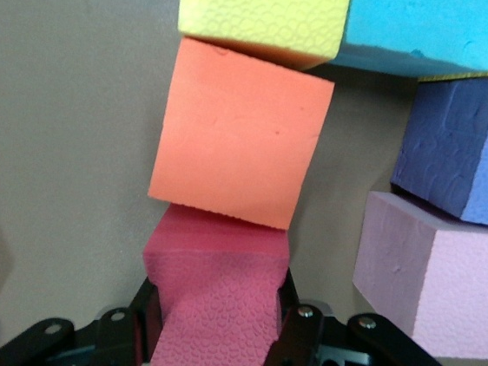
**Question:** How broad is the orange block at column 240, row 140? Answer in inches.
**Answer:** 2.3 in

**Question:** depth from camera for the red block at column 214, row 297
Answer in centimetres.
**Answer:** 13.0 cm

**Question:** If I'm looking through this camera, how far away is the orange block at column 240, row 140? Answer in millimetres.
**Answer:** 128 mm

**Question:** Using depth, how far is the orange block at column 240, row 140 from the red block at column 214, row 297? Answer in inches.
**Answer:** 2.4 in

